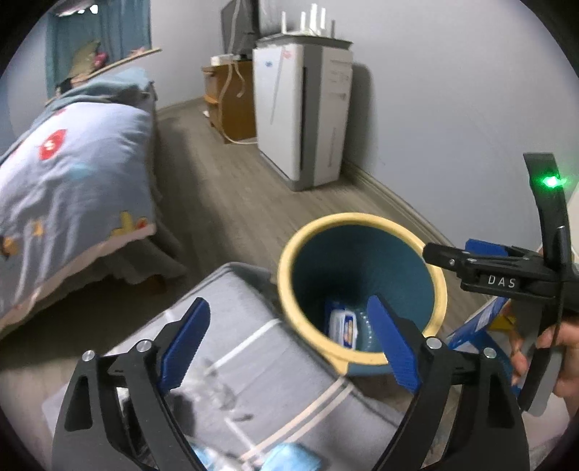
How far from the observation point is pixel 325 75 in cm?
57.6

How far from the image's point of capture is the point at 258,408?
20.6cm

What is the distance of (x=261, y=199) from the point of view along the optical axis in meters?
0.844

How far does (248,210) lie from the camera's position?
80.2cm

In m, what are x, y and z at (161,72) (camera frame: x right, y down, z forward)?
(-1.519, -1.983, 1.755)

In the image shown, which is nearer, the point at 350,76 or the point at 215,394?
the point at 215,394

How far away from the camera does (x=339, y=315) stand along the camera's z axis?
1.529ft

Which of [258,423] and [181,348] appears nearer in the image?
[181,348]

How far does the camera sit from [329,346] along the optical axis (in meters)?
0.230

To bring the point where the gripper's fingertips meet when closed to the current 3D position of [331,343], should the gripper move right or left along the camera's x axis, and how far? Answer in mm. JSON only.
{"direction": "right", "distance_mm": 48}

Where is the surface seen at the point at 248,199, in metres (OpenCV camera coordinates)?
(-0.159, -0.157, 0.847)

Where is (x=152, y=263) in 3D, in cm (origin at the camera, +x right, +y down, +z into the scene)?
(-32.5, 5.8, 45.5)

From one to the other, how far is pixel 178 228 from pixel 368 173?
30.10 inches

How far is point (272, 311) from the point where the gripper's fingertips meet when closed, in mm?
182

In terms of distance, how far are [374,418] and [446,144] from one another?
677 millimetres

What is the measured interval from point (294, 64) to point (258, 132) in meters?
0.480

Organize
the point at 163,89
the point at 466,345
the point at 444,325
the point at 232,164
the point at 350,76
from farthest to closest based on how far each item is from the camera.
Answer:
the point at 163,89
the point at 232,164
the point at 350,76
the point at 444,325
the point at 466,345

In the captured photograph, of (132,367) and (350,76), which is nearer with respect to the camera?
(132,367)

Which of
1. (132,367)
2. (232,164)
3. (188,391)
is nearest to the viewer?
(132,367)

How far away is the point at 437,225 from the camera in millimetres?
628

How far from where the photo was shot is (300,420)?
7.68 inches

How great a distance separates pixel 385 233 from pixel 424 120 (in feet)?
1.468

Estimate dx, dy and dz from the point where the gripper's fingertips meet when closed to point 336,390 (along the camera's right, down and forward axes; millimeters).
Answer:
(56, 145, 89)

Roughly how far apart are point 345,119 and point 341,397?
0.845 metres

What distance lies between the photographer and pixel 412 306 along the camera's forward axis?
351 millimetres

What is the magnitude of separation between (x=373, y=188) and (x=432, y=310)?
655 millimetres

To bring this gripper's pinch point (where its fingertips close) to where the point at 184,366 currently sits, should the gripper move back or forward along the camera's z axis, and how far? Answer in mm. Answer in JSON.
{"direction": "back", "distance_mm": 58}
